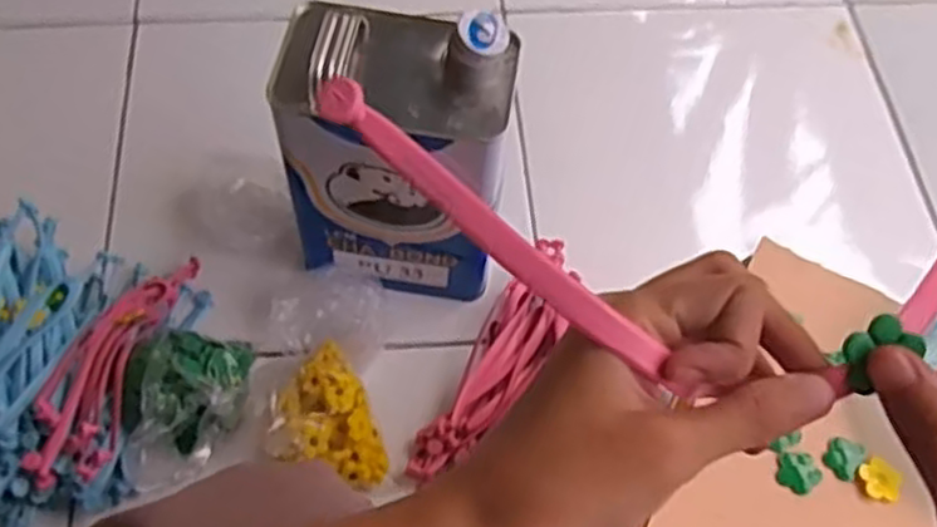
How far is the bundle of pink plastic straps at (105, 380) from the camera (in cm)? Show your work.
Opposite edges: (195, 258), (38, 489)
Actual size ~ 22.8 cm
Size in pixels = sqrt((195 - 38)**2 + (489 - 258)**2) = 279 px
Focal length ~ 870 px
Depth = focal length * actual size / size in pixels = 870 * 22.8 / 279 = 71.1 cm
